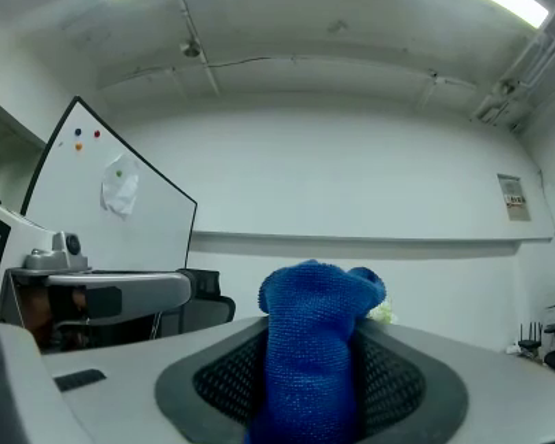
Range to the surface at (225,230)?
Close to 1.66 meters.
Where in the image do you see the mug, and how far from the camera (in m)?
There isn't a mug in this view.
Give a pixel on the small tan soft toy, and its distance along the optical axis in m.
I'd need a view that shows the small tan soft toy, and this one doesn't.
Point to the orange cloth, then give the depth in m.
There isn't an orange cloth in this view.
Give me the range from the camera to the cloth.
0.07 meters.
